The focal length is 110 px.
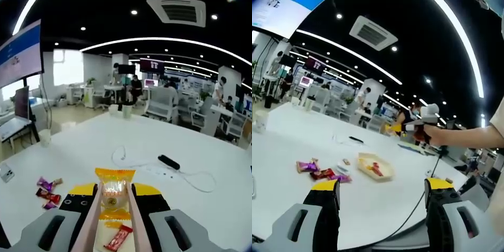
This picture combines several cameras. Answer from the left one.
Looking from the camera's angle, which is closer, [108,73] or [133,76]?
[133,76]

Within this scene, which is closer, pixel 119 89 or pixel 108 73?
pixel 119 89

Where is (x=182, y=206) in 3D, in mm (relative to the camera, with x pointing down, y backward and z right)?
(263, -275, 198)

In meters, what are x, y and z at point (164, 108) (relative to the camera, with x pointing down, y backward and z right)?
(-0.298, -1.881, 0.662)

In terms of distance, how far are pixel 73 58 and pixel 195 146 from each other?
569.0 centimetres

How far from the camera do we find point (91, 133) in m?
0.692

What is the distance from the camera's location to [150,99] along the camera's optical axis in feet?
6.492

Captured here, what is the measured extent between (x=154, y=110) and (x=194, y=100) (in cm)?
114.1

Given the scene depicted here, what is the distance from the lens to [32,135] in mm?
2029

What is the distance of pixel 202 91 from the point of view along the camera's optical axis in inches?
148.89

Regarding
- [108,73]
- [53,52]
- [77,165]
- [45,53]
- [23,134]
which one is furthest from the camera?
[108,73]

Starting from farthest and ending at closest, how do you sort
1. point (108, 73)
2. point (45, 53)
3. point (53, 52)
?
point (108, 73) → point (53, 52) → point (45, 53)

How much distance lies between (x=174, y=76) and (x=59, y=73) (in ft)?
17.318

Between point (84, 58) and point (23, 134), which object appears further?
point (84, 58)

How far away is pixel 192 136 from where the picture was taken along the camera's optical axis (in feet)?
2.440

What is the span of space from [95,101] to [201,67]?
534.2cm

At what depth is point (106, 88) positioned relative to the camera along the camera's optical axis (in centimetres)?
354.1

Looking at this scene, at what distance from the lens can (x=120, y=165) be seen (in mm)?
460

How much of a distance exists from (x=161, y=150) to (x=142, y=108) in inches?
145.88

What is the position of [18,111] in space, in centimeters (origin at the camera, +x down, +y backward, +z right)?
(-12.8, -58.4, -82.6)

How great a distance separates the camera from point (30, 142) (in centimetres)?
177.1

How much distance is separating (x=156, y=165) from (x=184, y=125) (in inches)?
71.62

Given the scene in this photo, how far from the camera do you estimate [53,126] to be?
254.2 cm
